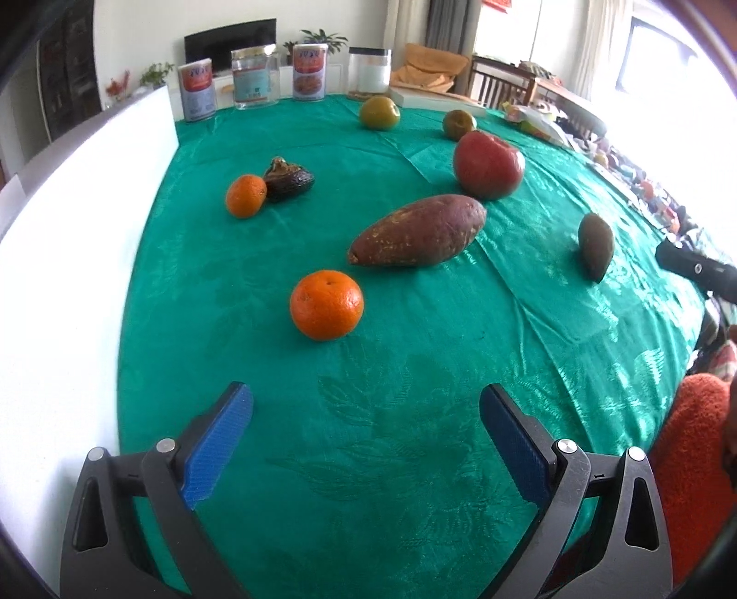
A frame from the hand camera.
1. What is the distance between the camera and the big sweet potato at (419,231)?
14.7 cm
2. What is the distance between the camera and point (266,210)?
19.5 cm
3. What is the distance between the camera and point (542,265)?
18.6 cm
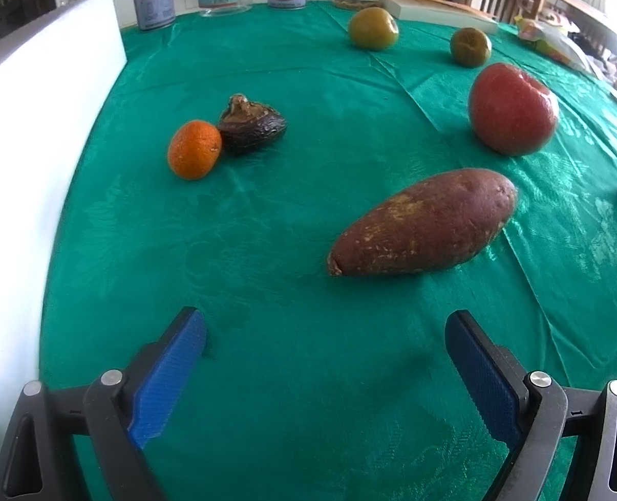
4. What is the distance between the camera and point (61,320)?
11.4 cm
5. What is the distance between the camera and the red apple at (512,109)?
15.0 cm
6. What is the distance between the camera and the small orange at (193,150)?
14.7 cm
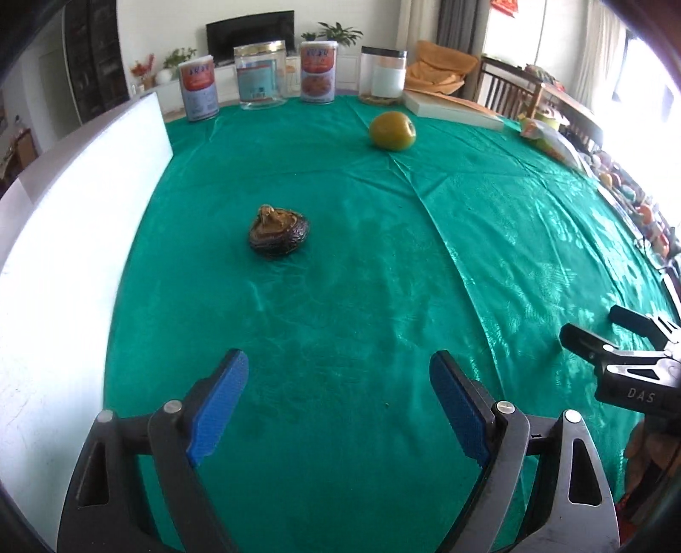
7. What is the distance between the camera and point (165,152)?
24.8 cm
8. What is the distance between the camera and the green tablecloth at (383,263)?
17.3 cm
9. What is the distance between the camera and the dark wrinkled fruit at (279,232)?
15.4 cm
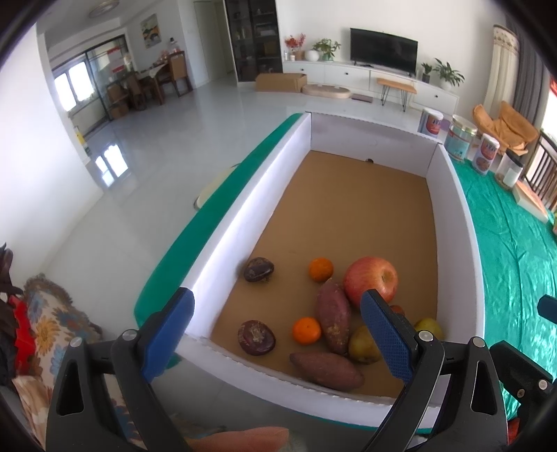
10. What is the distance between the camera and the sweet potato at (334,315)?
21.5 cm
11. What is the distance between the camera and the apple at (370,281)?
21.1 cm
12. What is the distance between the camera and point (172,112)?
253.9 cm
